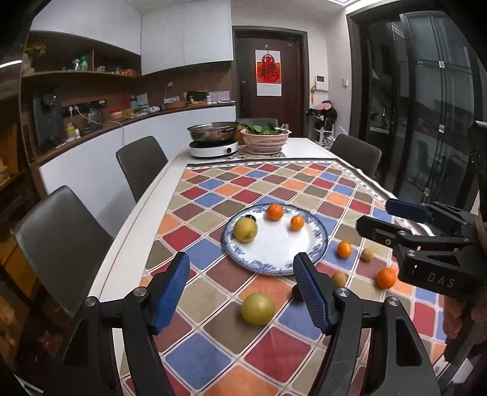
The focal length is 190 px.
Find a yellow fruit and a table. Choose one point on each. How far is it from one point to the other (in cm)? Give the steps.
Yellow fruit: at (245, 229), depth ≈ 35.3 cm
Table: at (143, 243), depth ≈ 37.8 cm
Gap across the image ≈ 23.3 cm
Depth gap = 37.8 - 35.3 = 2.5 cm
Total distance = √(gap across the image² + depth gap²) = √(23.3² + 2.5²) = 23.4 cm
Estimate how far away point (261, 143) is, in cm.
81.9
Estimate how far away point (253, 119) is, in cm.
141.9
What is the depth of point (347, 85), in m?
1.49
